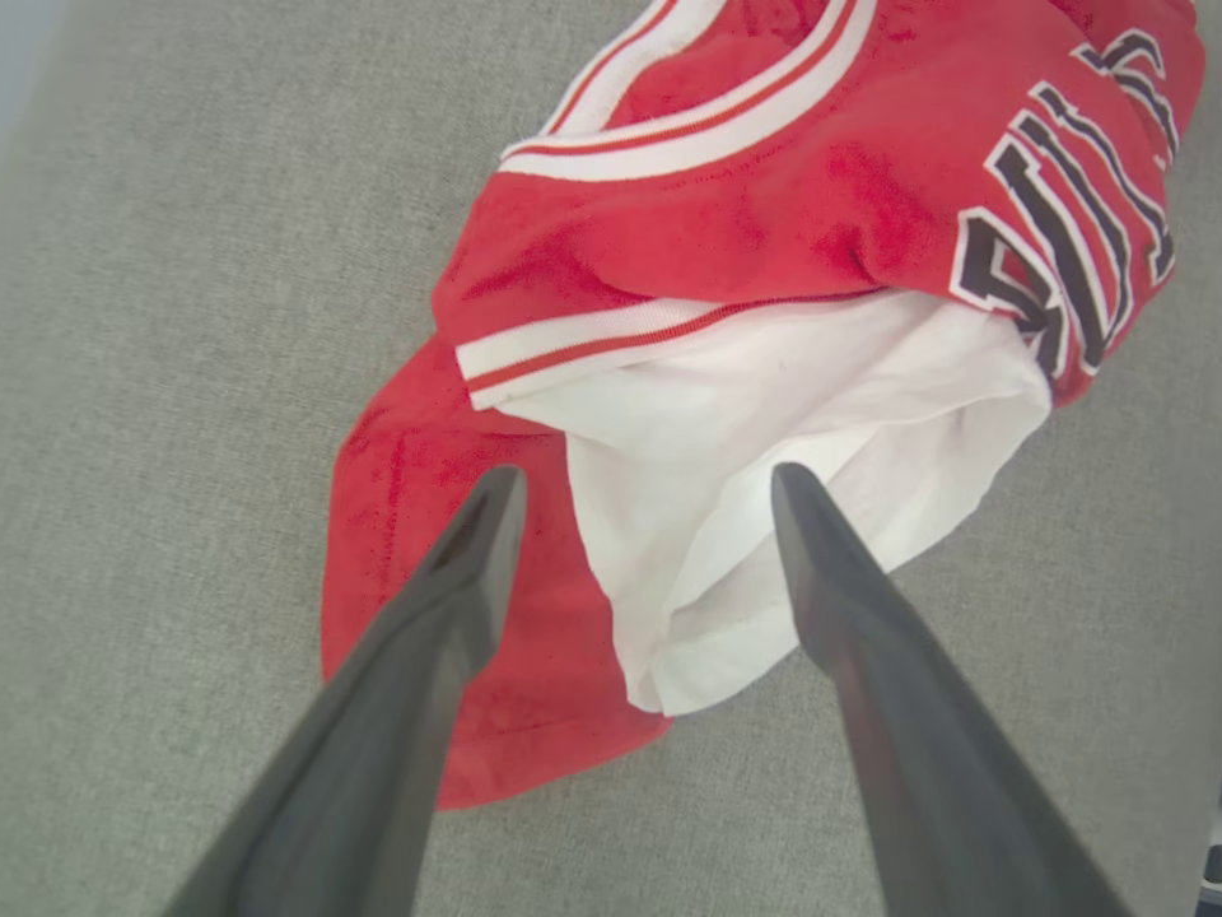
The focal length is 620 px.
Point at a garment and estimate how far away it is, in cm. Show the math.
Location: (667, 339)
Edge pixels: (536, 136), (948, 530)
Size in pixels = sqrt((948 - 536)^2 + (530 - 136)^2) = 570 px
Real size: about 16.6 cm
Distance from the camera = focal length * real size / size in pixels = 620 * 16.6 / 570 = 18.1 cm
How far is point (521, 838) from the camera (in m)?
0.179
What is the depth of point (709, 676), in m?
0.172
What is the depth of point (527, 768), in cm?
17.1
